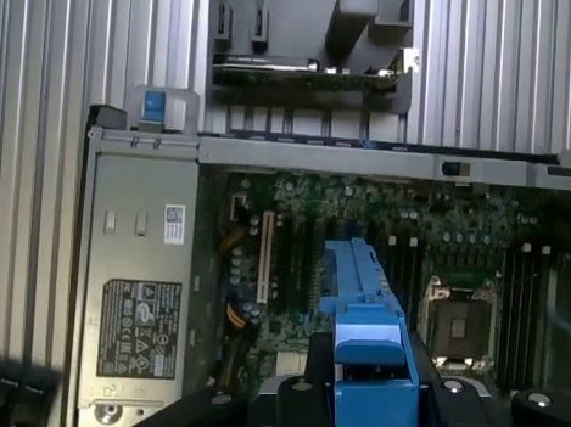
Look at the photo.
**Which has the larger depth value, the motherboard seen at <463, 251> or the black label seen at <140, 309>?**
motherboard

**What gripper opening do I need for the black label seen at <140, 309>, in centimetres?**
4.9

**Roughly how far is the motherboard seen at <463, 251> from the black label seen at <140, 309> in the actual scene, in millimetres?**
308

